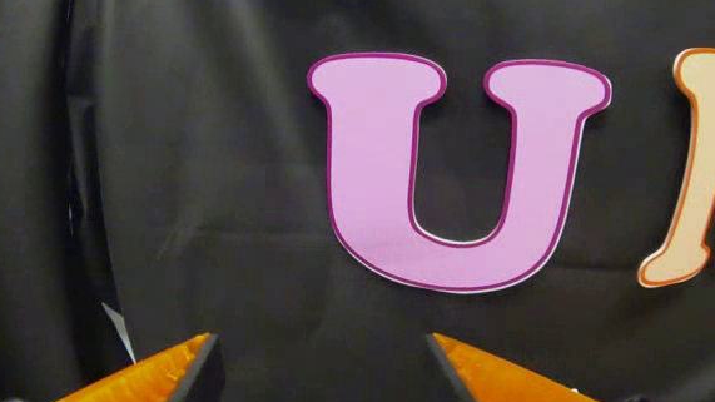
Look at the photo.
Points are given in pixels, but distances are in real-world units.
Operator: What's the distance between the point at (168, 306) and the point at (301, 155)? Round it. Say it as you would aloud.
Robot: twenty-seven centimetres
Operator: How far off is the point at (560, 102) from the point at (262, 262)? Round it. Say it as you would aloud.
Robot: thirty-six centimetres
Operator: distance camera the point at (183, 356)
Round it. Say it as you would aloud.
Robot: twelve centimetres
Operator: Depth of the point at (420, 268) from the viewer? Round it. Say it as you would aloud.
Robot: forty-two centimetres
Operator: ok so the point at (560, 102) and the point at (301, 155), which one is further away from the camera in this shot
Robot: the point at (301, 155)
